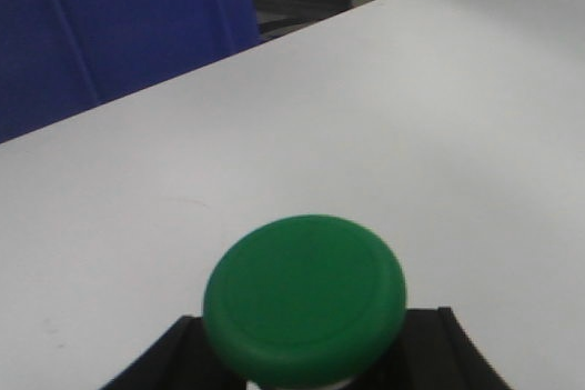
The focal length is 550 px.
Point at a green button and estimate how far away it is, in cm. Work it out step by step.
Location: (306, 295)
Endpoints: (204, 302), (404, 302)
Size in the image = 404 - 204 = 200 px
Real size ≈ 3.4 cm
Depth = focal length × real size / size in the image = 550 × 3.4 / 200 = 9.3 cm
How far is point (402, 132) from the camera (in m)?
0.27
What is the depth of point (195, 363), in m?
0.10
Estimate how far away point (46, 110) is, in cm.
36.2
